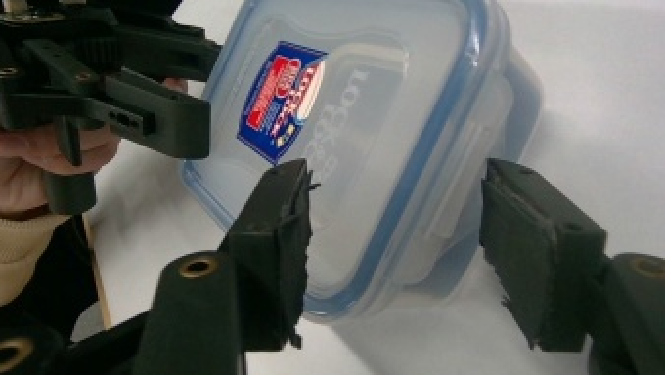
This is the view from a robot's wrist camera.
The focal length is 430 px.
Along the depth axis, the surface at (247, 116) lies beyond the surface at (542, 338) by 4.1 inches.
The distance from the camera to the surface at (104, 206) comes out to 13.8 inches.
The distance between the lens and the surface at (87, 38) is 8.1 inches.
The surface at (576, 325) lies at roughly 2.7 inches from the camera.
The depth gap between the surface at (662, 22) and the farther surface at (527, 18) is 1.3 inches.
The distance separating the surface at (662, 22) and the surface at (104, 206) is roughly 14.6 inches.
